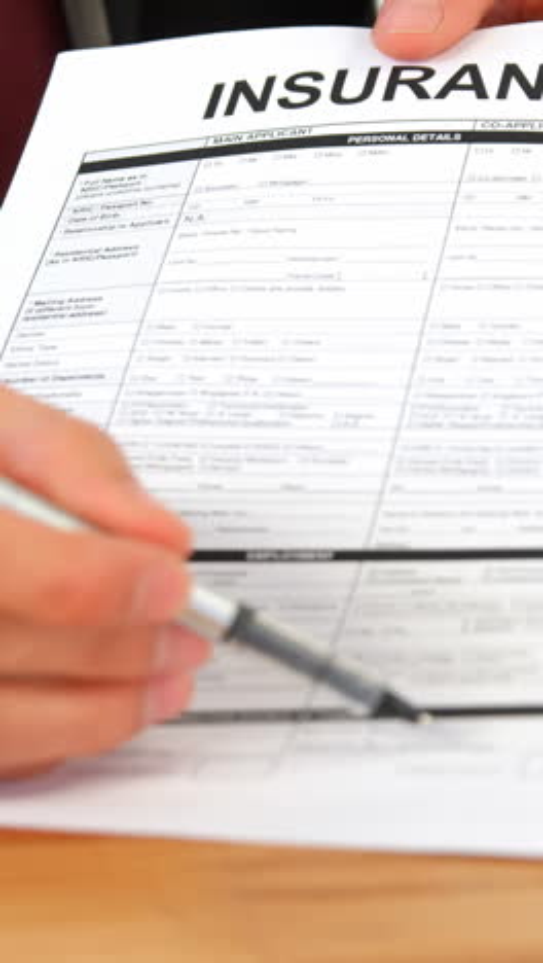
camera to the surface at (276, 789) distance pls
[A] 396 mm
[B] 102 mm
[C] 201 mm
[A] 396 mm
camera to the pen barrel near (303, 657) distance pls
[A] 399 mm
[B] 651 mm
[A] 399 mm
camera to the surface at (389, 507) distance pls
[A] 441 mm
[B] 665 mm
[A] 441 mm
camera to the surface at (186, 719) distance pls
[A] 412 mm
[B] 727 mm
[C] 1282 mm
[A] 412 mm
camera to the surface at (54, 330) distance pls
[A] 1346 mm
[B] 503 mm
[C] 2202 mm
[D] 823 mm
[B] 503 mm
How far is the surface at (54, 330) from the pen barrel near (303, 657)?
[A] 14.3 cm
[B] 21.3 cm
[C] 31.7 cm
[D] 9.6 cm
[A] 14.3 cm
